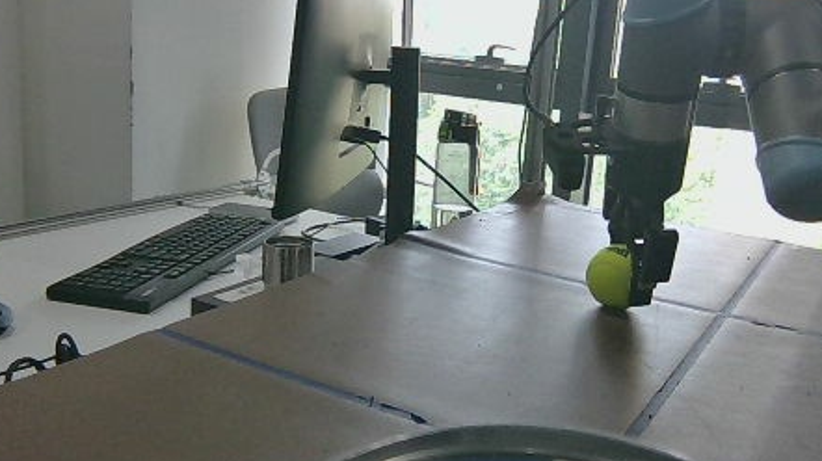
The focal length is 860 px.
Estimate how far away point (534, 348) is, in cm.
76.9
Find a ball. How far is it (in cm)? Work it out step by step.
Location: (607, 277)
Endpoints: (609, 246), (609, 305)
Size in the image = 305 − 246 = 59 px
Physical size ≈ 6.0 cm
Depth = focal length × physical size / size in the image = 860 × 6.0 / 59 = 87.5 cm
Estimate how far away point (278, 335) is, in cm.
75.6
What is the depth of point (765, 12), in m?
0.733
